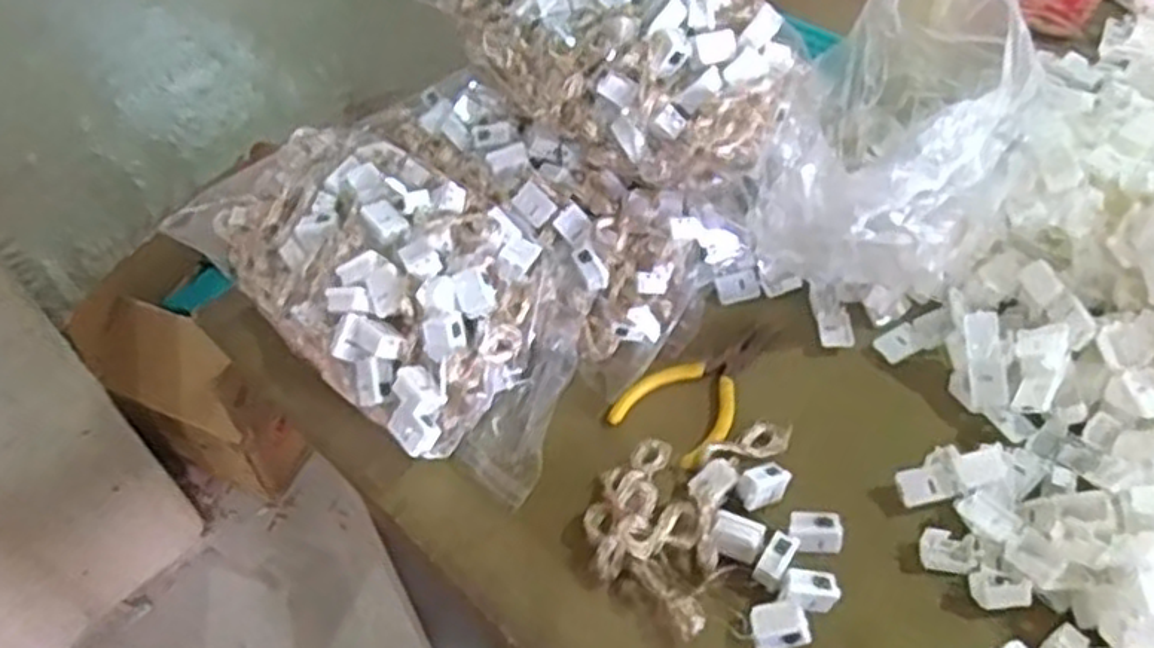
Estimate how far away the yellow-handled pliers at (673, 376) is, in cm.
55.0
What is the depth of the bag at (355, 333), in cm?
56.8
